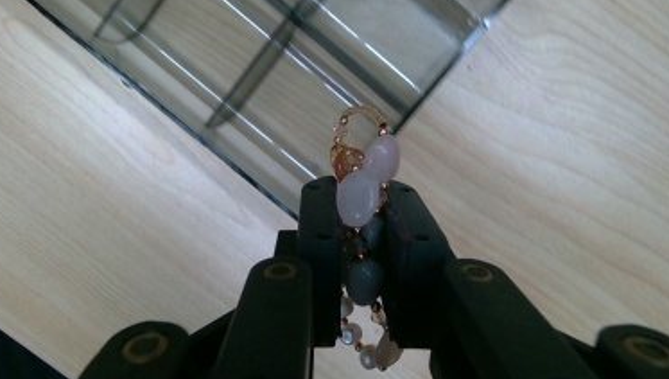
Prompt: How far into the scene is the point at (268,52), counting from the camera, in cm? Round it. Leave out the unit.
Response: 18

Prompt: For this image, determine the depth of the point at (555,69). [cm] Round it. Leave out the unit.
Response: 19

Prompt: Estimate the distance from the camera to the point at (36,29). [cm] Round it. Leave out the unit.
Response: 19

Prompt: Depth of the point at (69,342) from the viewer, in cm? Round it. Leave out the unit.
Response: 21

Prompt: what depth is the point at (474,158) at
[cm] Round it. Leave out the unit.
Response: 19

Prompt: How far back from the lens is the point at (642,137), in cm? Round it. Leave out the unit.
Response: 19

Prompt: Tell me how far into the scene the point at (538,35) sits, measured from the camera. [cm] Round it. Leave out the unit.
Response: 18

